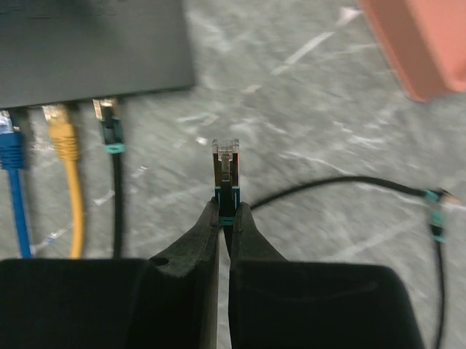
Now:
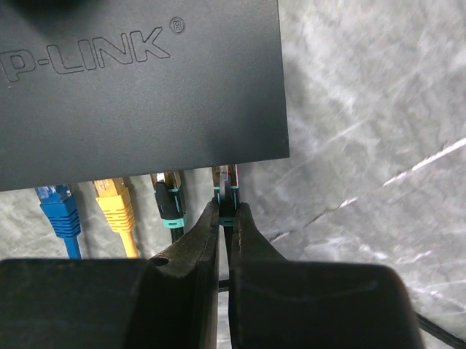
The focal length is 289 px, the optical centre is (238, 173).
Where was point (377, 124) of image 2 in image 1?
[261, 31]
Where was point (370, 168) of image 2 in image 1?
[263, 62]
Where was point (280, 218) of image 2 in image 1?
[209, 103]
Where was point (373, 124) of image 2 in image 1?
[259, 31]
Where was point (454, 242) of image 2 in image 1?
[322, 117]
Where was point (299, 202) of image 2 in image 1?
[221, 89]
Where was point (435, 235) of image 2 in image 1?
[310, 112]
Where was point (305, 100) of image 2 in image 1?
[215, 13]
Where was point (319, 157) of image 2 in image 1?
[229, 54]
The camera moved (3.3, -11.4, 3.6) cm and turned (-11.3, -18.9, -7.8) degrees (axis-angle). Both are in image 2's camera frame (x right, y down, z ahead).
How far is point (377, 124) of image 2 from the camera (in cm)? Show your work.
Same point in image 1: (261, 31)
Lens distortion: small
Corrected for the turn = (261, 31) rotated by (11.3, 18.9, 7.8) degrees = (404, -57)
Disparity in y = -57 - 124 = -181 px
Pixels from centre = -57 - 173 = -230 px
Depth = (focal length * move down - pixels from centre * move ahead) / disparity = (289 * (-11.4) - (-230) * 3.6) / (-181) = (-3294.6 - (-828)) / (-181) = -2466.6 / (-181) = 13.6 cm
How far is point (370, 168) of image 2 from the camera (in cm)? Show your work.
Same point in image 1: (263, 62)
Lens distortion: small
Corrected for the turn = (263, 62) rotated by (11.3, 18.9, 7.8) degrees = (398, -14)
Disparity in y = -14 - 168 = -182 px
Pixels from centre = -14 - 173 = -187 px
Depth = (focal length * move down - pixels from centre * move ahead) / disparity = (289 * (-11.4) - (-187) * 3.6) / (-182) = (-3294.6 - (-673.2)) / (-182) = -2621.4 / (-182) = 14.4 cm
